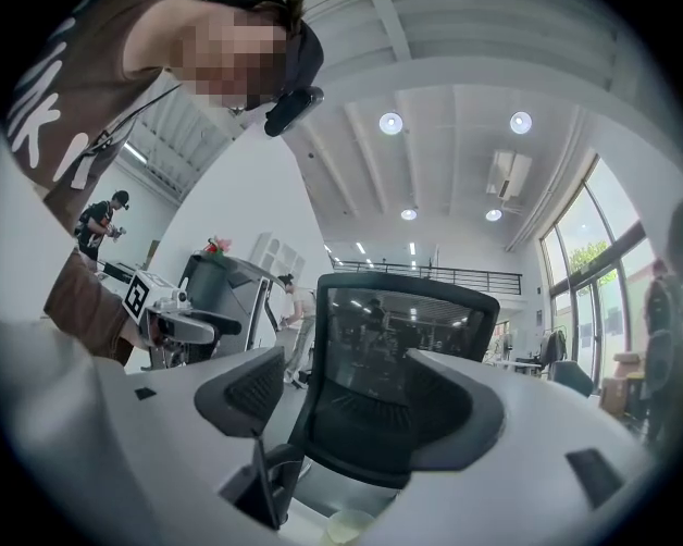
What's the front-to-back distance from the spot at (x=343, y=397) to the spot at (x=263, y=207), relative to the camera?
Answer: Around 1.88 m.
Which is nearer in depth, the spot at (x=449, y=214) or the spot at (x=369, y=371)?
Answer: The spot at (x=369, y=371).
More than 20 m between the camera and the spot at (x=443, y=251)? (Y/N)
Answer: N.
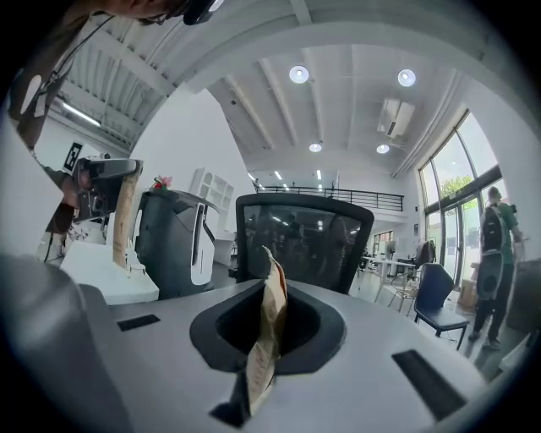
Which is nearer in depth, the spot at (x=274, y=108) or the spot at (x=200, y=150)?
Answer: The spot at (x=200, y=150).
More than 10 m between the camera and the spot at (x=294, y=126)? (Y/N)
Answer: N.
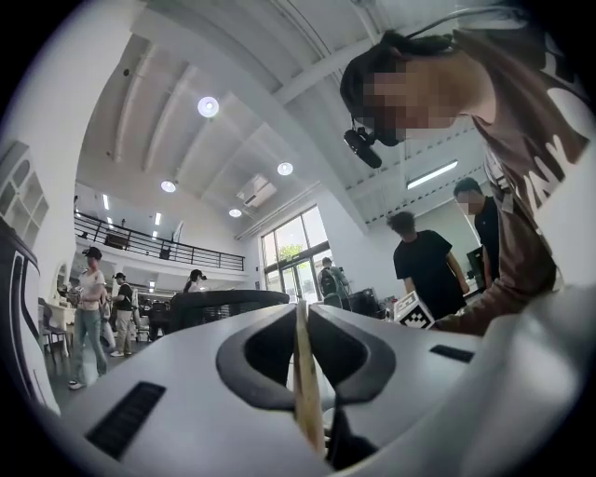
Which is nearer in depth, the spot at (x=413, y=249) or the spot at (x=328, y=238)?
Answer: The spot at (x=413, y=249).
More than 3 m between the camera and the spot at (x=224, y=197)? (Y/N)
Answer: Y.
